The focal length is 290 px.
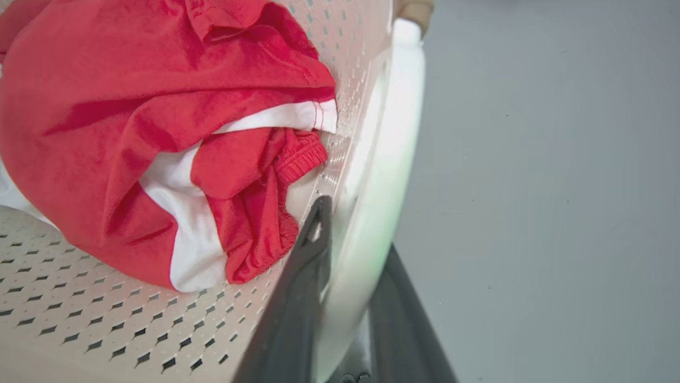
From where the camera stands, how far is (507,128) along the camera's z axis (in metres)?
0.478

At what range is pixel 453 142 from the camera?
0.472 m

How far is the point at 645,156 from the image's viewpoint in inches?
19.23

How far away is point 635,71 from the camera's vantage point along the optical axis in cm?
49.6

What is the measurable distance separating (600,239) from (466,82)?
34.0 centimetres

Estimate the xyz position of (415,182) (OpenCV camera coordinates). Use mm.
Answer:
(116, -15, 457)

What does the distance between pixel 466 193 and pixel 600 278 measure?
25.9 cm

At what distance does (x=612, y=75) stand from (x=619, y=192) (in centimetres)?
20.6

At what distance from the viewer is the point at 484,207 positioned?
46.2 centimetres

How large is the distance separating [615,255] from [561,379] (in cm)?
21.7

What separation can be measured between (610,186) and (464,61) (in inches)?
12.88

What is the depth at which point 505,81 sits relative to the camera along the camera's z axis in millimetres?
484

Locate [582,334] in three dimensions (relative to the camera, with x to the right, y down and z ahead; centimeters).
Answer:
(38.0, 22.4, 44.6)

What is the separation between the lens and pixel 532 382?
431 millimetres

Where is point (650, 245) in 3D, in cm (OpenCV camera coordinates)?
(52.2, 9.2, 47.0)

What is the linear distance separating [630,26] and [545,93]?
0.225 m

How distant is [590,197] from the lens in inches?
18.80

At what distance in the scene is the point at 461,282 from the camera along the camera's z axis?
1.455ft
